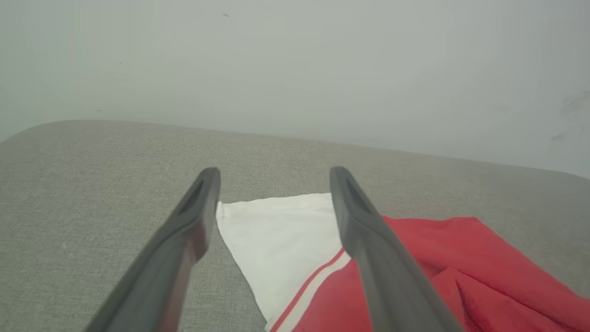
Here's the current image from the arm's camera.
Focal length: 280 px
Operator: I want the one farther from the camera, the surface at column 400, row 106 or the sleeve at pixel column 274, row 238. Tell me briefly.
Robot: The surface at column 400, row 106.
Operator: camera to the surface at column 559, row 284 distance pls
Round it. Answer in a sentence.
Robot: It's about 24 cm away.
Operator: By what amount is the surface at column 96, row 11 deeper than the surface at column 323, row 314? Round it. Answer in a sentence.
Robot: That's about 28 cm.
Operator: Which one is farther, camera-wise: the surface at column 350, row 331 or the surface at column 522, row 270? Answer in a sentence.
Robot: The surface at column 522, row 270 is further away.
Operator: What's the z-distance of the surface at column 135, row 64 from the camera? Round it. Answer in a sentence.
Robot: I'd say 54 cm.
